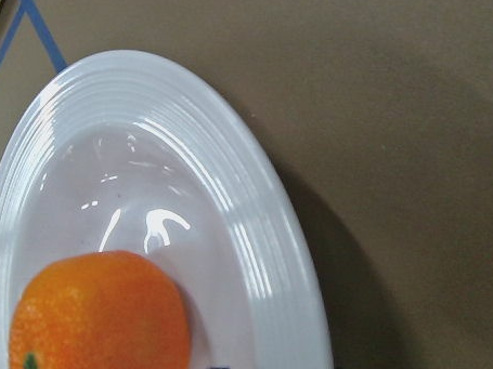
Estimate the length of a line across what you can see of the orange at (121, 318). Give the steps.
Physical size: about 6.2 cm
Opposite edges: (13, 318), (189, 318)
Apparent size = 189 - 13 = 176 px
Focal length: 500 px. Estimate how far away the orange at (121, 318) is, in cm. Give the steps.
Distance = focal length * physical size / apparent size = 500 * 6.2 / 176 = 17.6 cm
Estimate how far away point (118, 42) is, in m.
0.260
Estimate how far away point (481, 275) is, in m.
0.138
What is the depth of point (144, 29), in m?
0.246
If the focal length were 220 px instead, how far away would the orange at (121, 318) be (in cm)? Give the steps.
Distance = focal length * physical size / apparent size = 220 * 6.2 / 176 = 7.8 cm
